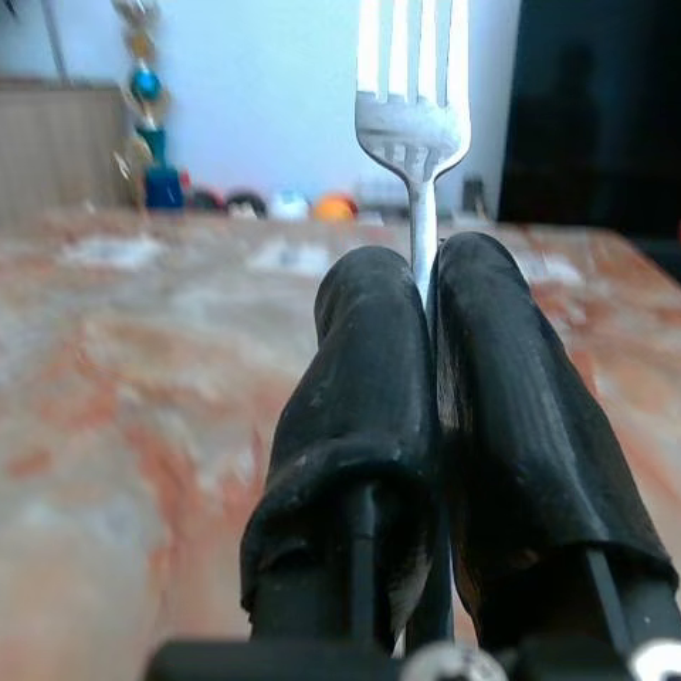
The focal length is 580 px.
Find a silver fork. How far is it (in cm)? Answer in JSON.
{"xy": [414, 135], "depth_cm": 11.2}
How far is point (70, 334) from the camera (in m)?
0.49
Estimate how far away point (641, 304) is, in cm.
61.0
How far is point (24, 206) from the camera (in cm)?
100.7
